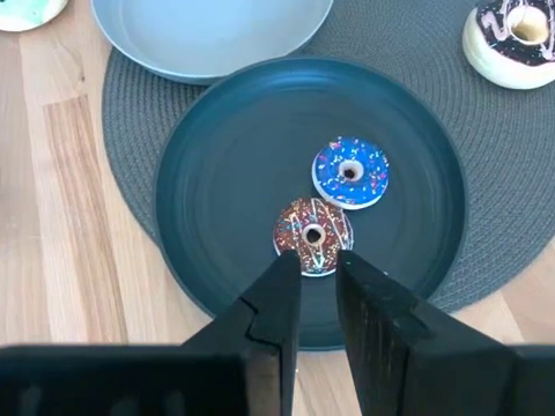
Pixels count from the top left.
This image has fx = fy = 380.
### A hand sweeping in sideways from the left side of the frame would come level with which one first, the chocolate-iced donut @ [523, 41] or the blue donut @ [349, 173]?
the blue donut

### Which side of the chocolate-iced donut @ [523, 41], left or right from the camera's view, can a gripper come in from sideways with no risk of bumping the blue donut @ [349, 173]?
right

